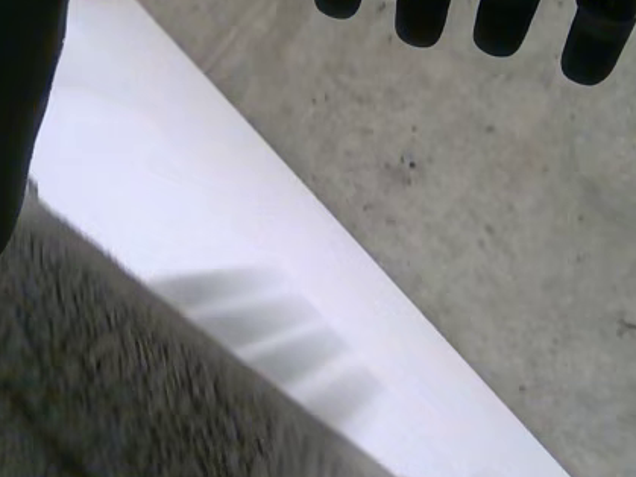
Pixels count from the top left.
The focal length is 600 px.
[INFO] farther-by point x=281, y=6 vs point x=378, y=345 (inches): 6
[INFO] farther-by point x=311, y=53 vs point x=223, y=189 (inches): 5
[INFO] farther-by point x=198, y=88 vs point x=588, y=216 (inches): 3
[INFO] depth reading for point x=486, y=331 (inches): 19
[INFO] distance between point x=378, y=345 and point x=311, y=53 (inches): 11
